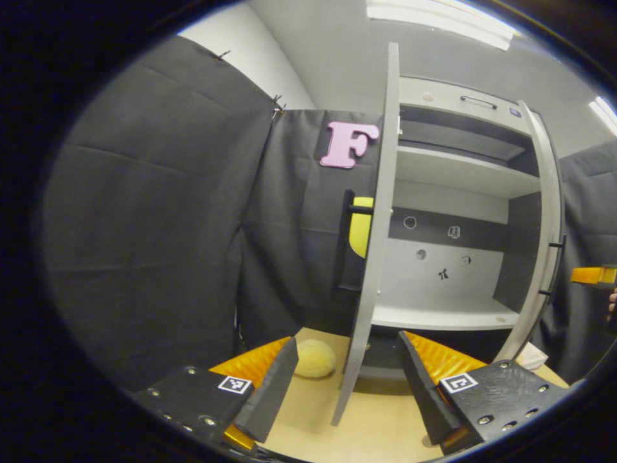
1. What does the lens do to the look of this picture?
Fisheye distortion with dark corners.
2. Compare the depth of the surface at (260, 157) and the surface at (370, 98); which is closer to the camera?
the surface at (260, 157)
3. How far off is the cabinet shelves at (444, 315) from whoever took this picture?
433mm
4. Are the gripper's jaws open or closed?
The gripper's jaws are open.
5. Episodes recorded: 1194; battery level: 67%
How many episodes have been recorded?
1194 episodes have been recorded.
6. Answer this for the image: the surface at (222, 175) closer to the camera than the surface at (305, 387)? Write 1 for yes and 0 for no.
0
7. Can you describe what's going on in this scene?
A two-fingered gripper with orange inner pads reaches toward a light wooden surface where a grey and white cabinet stands. A fuzzy yellow object lies near the left finger, and black fabric hangs around the area. A pink letter F is on the dark backdrop.
